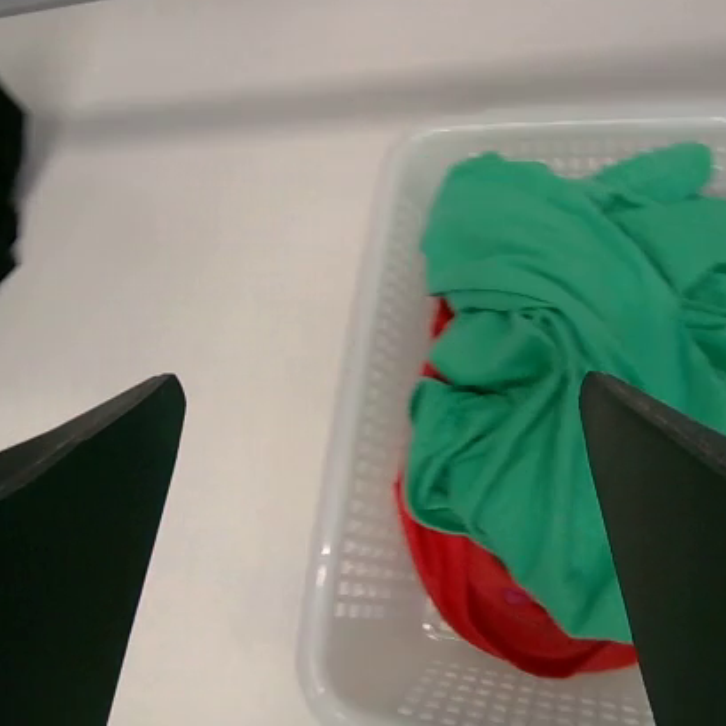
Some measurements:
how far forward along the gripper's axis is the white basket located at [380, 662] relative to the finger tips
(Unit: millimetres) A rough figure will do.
6
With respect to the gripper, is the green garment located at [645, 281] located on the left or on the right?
right
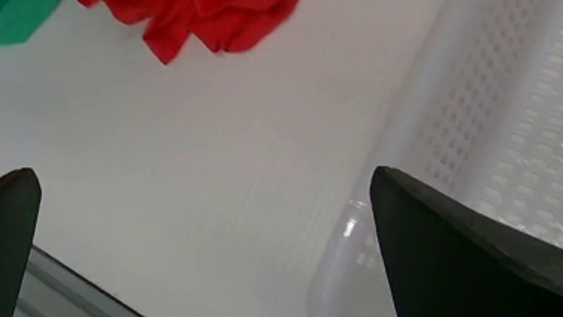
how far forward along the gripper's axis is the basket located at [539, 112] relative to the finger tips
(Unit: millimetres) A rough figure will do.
150
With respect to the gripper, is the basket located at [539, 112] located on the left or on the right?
right
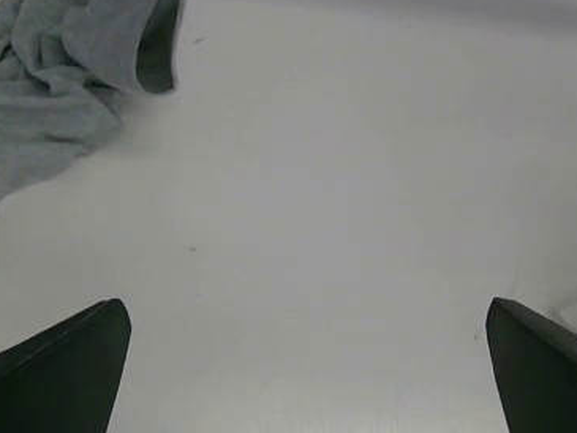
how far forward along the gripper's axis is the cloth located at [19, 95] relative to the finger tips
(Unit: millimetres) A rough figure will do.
253
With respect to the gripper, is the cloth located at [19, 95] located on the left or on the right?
left
